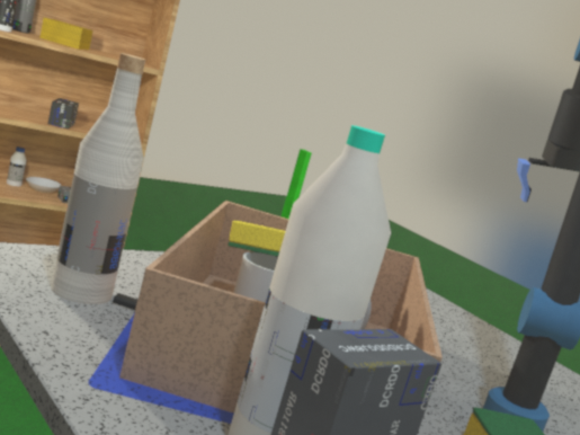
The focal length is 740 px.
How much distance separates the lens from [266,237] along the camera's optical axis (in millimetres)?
972

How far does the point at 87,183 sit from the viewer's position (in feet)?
2.844

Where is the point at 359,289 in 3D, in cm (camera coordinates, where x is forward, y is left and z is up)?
(61.7, -5.9, -6.0)

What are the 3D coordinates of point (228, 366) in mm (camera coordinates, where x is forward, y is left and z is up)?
(728, 62, -148)

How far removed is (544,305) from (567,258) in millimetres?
61

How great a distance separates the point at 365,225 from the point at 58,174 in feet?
7.494

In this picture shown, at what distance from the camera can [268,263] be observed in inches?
39.24

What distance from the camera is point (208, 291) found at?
71.5cm

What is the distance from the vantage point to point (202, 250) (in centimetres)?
98.9

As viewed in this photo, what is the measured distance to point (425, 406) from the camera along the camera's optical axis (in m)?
0.584

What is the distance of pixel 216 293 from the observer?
2.345 ft

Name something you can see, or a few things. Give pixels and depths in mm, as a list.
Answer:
- box [342, 434]: 538 mm
- sponge [256, 238]: 972 mm
- bottle [101, 195]: 868 mm

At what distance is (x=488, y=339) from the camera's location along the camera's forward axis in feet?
3.951
